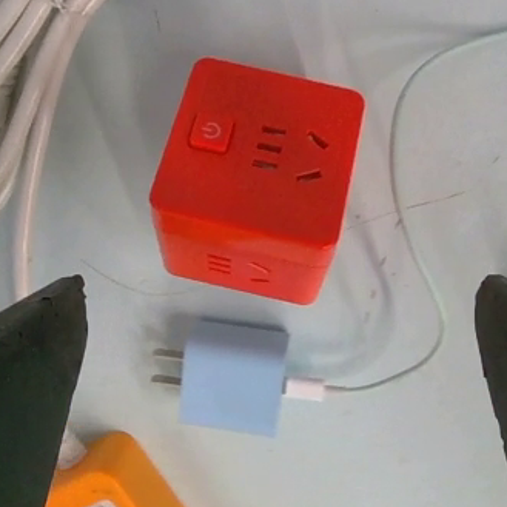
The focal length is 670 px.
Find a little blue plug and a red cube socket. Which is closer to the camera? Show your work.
Little blue plug: at (235, 376), depth ≈ 27.2 cm
Red cube socket: at (258, 181), depth ≈ 20.6 cm
Depths: 20.6 < 27.2
Closer: red cube socket
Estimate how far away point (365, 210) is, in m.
0.277
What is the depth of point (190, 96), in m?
0.216
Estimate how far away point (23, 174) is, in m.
0.265
